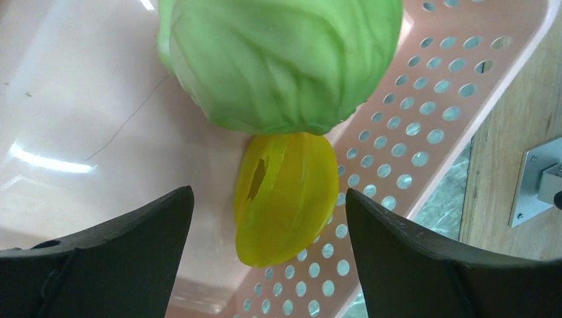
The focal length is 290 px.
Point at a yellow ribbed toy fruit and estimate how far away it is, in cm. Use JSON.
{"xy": [285, 195], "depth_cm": 15.3}
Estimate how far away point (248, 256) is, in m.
0.17
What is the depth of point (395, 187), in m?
0.16
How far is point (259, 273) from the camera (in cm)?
21.6
